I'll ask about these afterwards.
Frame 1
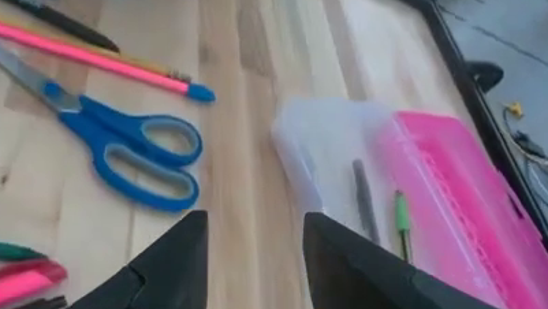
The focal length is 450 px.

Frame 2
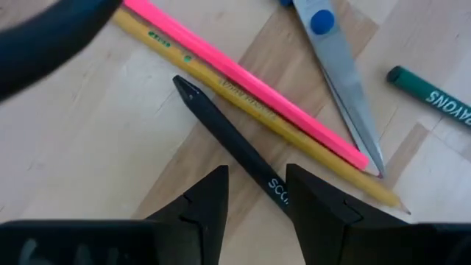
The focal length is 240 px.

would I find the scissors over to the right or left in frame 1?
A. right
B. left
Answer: B
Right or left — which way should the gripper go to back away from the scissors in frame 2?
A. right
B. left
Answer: B
